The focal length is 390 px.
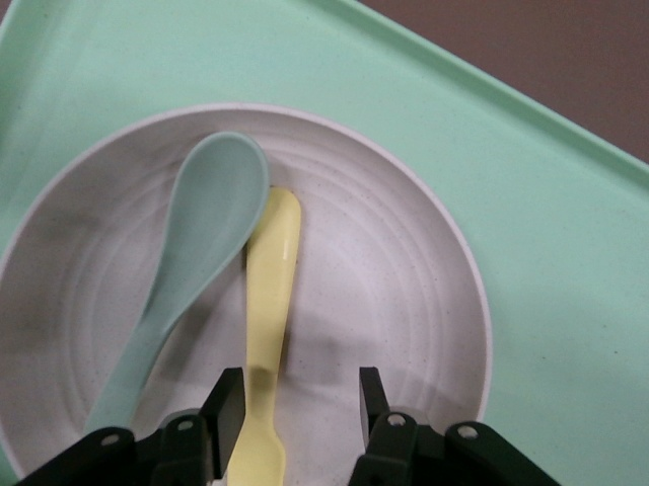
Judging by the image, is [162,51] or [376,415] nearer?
[376,415]

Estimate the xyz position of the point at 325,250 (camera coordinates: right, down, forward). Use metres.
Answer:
(-0.001, 0.003, 0.175)

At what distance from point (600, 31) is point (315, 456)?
236 mm

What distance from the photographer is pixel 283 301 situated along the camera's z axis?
167mm

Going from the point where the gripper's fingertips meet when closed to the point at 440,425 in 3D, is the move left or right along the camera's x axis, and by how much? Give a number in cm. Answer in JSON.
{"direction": "right", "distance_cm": 6.0}

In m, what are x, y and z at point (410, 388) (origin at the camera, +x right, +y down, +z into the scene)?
(0.038, 0.066, 0.180)

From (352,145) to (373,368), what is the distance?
0.088m

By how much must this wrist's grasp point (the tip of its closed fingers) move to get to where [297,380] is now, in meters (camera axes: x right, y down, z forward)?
(-0.002, 0.002, 0.013)

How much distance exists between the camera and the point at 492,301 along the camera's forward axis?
18.1cm

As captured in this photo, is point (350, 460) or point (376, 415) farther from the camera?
point (350, 460)

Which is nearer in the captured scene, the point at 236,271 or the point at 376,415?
the point at 376,415

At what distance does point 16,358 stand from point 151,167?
9.2cm

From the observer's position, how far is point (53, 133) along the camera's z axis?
0.169 metres

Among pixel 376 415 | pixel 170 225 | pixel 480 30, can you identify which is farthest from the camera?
pixel 480 30

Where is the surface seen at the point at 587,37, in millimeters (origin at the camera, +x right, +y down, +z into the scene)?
(120, -96, 179)

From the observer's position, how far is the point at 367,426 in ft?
0.422

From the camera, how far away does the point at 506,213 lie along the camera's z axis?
0.179 metres

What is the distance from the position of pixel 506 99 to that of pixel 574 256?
0.260 feet

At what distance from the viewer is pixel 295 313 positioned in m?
0.175

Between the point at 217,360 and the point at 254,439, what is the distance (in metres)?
0.037

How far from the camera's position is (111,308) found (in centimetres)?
16.7

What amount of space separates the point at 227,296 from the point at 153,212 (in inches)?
1.86

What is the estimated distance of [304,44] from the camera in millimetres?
172

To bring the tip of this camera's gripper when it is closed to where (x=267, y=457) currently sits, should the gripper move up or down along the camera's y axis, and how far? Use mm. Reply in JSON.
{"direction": "down", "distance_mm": 31}

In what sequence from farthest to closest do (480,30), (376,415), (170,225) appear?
1. (480,30)
2. (170,225)
3. (376,415)

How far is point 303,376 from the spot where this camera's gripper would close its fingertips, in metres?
0.013

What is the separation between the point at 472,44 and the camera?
178mm
